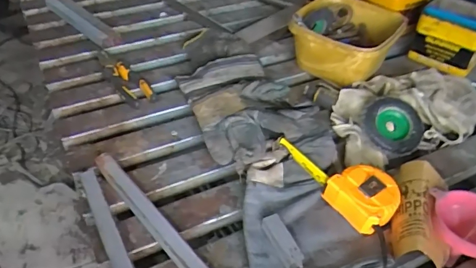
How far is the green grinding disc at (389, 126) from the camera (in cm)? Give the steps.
Edge pixels: (365, 109), (421, 137)
Real size ≈ 9.5 cm
Size in pixels = sqrt((421 - 365)^2 + (137 - 109)^2) = 63 px
Focal length ≈ 420 px
Distance = focal length * real size / size in pixels = 420 * 9.5 / 63 = 63.3 cm
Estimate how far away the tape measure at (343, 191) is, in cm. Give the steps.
Edge pixels: (283, 138), (377, 226)
Real size ≈ 16.9 cm
Size in pixels = sqrt((377 - 283)^2 + (226 - 138)^2) = 129 px
Distance = focal length * real size / size in pixels = 420 * 16.9 / 129 = 55.0 cm
